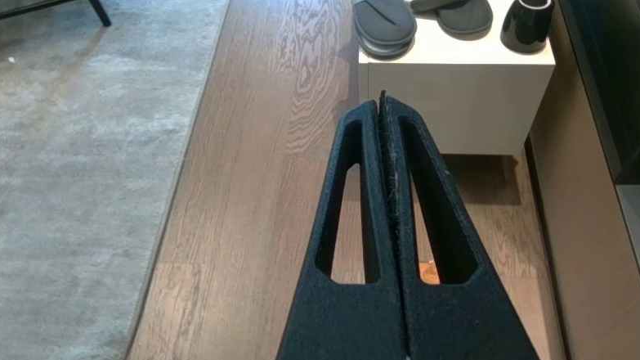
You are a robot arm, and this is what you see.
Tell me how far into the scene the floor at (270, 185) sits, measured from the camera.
135.1 cm
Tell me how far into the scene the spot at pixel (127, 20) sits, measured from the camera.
173.5 cm
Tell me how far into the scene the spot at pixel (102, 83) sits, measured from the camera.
158.1 cm
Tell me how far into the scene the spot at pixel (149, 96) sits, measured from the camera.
154.2 cm
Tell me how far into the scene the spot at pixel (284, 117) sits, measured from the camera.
147.3 cm
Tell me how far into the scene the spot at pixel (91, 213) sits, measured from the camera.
133.4 cm
